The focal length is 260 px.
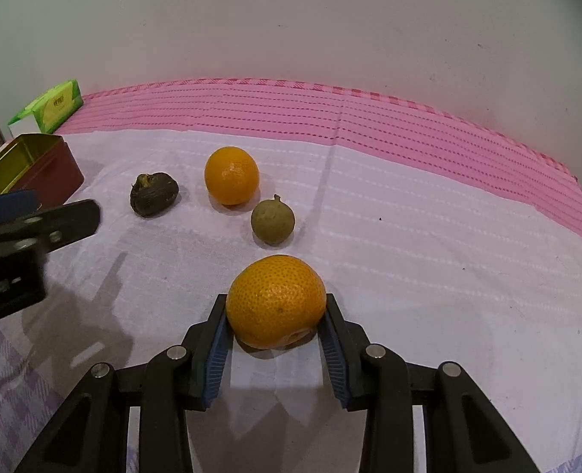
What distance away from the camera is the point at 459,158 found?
0.742 ft

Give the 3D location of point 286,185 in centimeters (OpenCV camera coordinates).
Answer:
(-0.3, -3.6, 18.5)

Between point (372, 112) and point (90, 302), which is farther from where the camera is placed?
point (372, 112)

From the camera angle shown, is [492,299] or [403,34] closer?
[492,299]

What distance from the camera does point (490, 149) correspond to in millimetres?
245

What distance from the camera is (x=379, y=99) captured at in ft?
0.96

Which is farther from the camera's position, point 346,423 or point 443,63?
point 443,63

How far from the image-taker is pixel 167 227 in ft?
0.52

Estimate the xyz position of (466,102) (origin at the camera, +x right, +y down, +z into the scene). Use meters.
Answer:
(0.248, -0.184, 0.273)

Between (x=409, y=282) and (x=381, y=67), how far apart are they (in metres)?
0.29

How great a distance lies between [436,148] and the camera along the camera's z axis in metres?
0.23

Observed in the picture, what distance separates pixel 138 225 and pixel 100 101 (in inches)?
14.84

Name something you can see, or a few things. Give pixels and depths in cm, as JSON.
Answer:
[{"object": "dark brown fruit", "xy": [153, 199], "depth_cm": 15.5}, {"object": "small green-brown fruit", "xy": [272, 221], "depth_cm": 14.0}]

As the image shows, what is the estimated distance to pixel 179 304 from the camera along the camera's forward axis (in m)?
0.13

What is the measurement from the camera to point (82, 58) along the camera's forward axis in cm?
30.6

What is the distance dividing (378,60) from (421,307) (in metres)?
0.30

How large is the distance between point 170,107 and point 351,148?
23.1 cm

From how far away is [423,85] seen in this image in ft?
0.92
